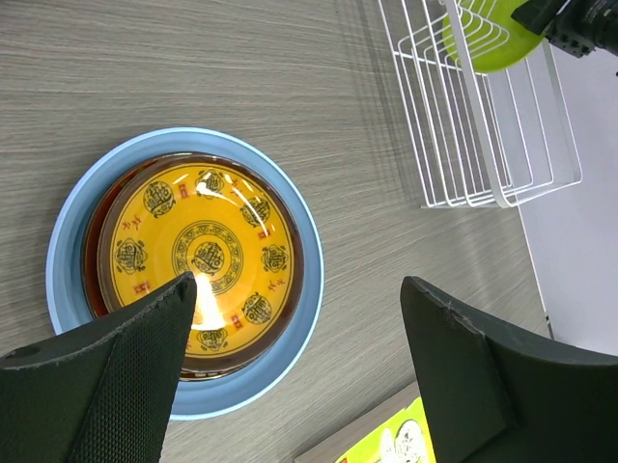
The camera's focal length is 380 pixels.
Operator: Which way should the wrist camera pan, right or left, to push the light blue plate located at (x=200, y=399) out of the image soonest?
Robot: right
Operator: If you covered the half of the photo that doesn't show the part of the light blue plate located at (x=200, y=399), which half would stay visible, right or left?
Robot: left
